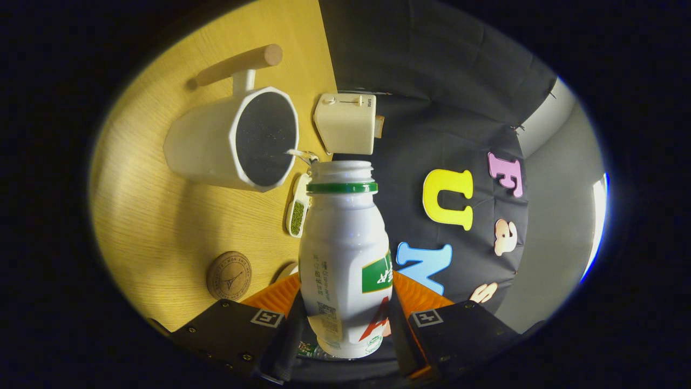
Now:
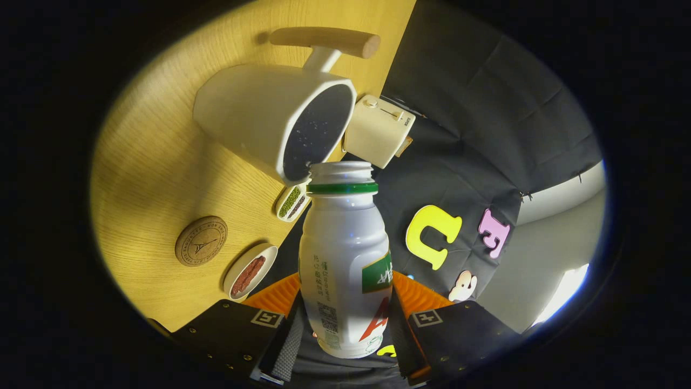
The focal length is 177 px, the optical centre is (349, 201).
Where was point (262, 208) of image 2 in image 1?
[273, 232]
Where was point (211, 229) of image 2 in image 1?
[233, 264]
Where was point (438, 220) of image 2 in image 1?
[447, 181]
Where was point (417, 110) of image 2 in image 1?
[380, 91]
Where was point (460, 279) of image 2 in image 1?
[497, 230]
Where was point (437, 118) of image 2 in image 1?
[401, 90]
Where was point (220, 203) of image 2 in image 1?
[231, 239]
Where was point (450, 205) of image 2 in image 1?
[452, 162]
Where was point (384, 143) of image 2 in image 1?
[359, 131]
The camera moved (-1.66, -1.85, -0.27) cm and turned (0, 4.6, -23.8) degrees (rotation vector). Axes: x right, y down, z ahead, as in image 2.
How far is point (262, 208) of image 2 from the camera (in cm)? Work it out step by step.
In image 1: (273, 232)
Lens distortion: too large to triangulate
Estimated depth ≈ 30.1 cm
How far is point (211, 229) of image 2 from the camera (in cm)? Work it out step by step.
In image 1: (233, 264)
Lens distortion: too large to triangulate
Estimated depth ≈ 17.6 cm
